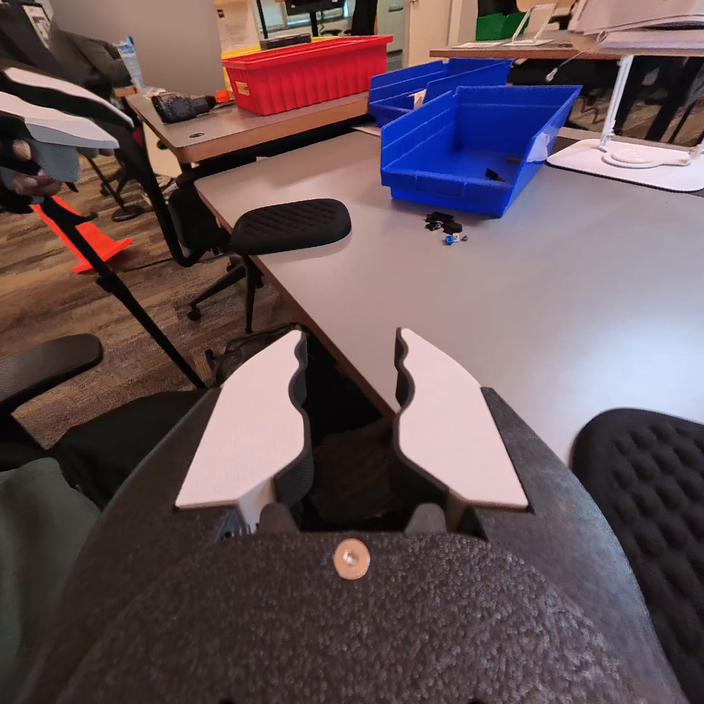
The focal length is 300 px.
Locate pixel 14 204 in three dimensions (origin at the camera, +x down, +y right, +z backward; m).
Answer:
(-0.152, -0.346, -0.303)

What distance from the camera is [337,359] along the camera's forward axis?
0.308m

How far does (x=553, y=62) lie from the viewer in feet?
4.899

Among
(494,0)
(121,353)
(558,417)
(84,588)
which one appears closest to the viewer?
(84,588)

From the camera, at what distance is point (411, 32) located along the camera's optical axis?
176.15 inches

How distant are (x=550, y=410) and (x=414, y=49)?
6.511 metres

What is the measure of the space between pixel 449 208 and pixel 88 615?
0.536m

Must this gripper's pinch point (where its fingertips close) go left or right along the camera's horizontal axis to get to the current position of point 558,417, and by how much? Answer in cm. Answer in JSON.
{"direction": "right", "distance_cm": 15.9}

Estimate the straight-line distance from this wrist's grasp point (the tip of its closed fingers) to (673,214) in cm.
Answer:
52.8

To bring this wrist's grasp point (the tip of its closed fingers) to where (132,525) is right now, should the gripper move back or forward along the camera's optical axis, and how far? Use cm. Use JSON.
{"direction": "back", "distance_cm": 8.6}

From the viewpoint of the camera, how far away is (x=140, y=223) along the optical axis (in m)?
2.344

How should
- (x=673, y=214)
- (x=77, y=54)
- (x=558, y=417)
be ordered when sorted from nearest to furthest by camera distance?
(x=558, y=417)
(x=673, y=214)
(x=77, y=54)

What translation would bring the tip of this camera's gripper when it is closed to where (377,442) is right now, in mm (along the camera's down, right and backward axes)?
(313, 87, -847)

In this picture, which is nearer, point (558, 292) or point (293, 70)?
point (558, 292)

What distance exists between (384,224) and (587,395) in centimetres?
34.8

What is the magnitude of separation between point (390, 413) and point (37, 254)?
10.209 feet

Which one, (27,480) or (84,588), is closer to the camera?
(84,588)

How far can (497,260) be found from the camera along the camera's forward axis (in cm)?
36.8

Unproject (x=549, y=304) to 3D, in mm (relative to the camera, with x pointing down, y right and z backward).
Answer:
(-49, 206, -308)

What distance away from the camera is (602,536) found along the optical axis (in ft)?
0.185

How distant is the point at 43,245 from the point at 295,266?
3.010m

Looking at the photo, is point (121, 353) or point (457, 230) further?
point (121, 353)

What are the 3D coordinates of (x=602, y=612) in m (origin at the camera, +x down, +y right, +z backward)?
(0.041, 0.040, -0.047)

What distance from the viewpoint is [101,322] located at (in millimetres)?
1550

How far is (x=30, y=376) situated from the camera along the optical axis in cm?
35.3

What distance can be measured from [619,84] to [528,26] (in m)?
2.053

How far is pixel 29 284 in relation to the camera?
188.7 cm
